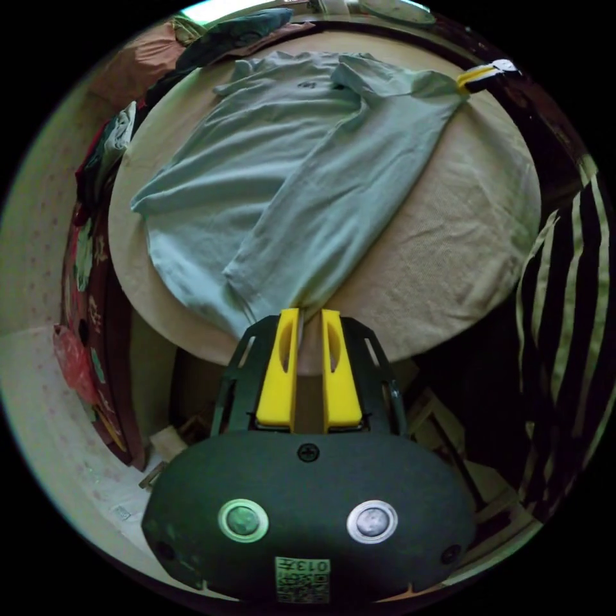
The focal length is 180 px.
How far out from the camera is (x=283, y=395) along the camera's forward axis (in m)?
0.069

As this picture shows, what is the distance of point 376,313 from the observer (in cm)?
15.7

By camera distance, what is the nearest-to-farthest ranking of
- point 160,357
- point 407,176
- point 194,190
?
1. point 407,176
2. point 194,190
3. point 160,357

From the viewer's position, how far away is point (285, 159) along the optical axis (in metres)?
0.147

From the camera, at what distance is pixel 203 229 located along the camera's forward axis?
17.0 centimetres

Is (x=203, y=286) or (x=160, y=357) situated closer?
(x=203, y=286)

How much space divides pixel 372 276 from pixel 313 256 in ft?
0.182

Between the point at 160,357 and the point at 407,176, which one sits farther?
the point at 160,357

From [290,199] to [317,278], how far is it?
3.15 inches

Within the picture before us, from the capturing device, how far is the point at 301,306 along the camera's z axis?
16.7 centimetres

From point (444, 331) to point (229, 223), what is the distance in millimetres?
242

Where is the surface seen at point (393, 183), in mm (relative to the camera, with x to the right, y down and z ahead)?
(76, -118, 131)

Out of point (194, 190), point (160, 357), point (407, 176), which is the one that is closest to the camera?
point (407, 176)

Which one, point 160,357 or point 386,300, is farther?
point 160,357

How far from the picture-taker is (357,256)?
5.76 inches

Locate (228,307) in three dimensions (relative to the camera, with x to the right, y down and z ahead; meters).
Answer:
(-0.081, -0.005, 0.169)

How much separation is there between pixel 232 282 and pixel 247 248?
36 mm

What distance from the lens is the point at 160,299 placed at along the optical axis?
0.198 meters

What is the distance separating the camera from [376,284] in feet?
0.507

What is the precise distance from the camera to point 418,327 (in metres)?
0.152

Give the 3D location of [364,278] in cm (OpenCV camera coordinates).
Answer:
(4.8, -3.0, 15.6)

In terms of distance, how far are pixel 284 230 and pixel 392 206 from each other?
0.100m

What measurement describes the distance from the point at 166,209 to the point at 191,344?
0.186 m
